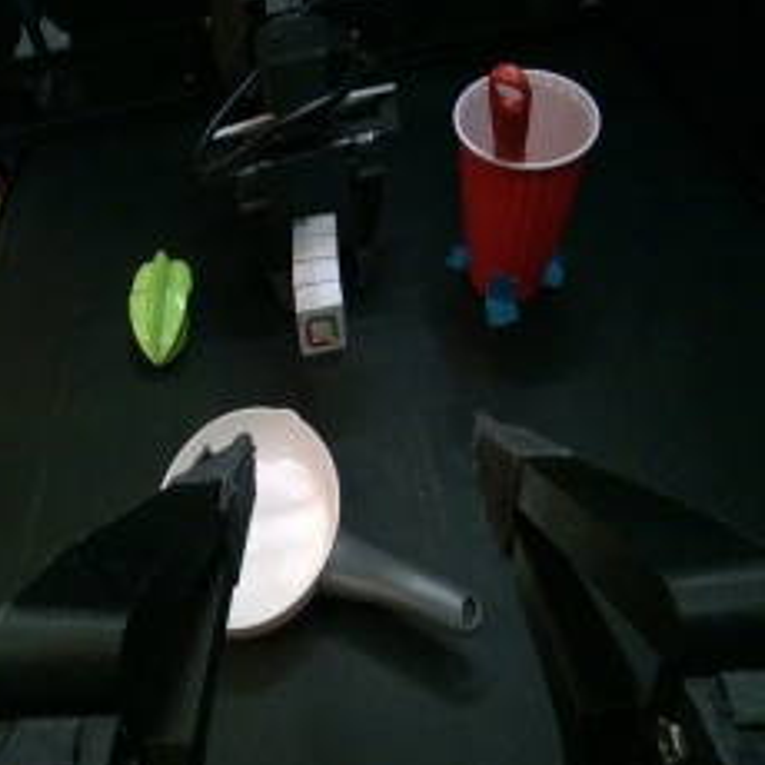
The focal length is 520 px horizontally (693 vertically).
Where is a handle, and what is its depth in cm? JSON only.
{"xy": [357, 570], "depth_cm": 28.2}
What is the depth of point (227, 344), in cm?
42.0
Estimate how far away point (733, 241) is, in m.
0.445
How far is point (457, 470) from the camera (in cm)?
34.2
